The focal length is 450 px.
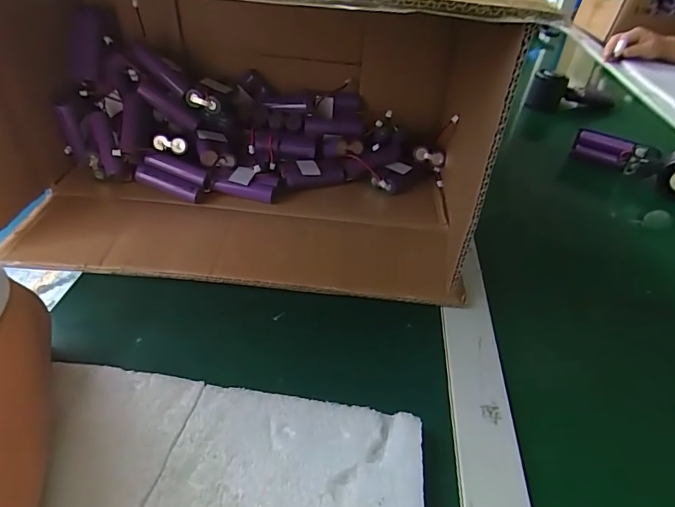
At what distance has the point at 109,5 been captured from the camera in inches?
16.82

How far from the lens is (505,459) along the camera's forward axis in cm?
27.8

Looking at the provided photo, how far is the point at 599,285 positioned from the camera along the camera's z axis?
61.3 centimetres

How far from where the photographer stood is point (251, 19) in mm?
453

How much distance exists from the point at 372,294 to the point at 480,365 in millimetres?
101

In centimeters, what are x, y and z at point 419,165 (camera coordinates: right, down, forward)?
(9.4, -10.1, 51.2)

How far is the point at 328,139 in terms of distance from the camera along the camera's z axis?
500 millimetres

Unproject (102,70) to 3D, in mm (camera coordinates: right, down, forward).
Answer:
(-245, -190, 465)

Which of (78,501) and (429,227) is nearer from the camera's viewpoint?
(78,501)

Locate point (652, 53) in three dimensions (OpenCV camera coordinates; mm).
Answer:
(720, -457, 1022)

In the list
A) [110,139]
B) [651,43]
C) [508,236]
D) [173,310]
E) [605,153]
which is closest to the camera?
[173,310]

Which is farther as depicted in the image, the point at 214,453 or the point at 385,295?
the point at 385,295

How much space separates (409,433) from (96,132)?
0.40m

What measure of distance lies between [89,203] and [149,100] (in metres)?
0.12

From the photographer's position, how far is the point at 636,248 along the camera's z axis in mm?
600

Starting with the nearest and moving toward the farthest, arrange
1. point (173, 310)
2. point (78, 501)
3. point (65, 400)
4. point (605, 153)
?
point (78, 501)
point (65, 400)
point (173, 310)
point (605, 153)

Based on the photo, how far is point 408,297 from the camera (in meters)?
0.37

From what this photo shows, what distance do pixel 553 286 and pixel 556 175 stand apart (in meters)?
0.17

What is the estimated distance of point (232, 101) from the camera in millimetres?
512

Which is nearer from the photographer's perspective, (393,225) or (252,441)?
(252,441)

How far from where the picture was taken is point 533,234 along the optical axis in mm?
688

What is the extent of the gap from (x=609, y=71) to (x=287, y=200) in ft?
3.07

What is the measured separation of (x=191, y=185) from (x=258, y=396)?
0.24m
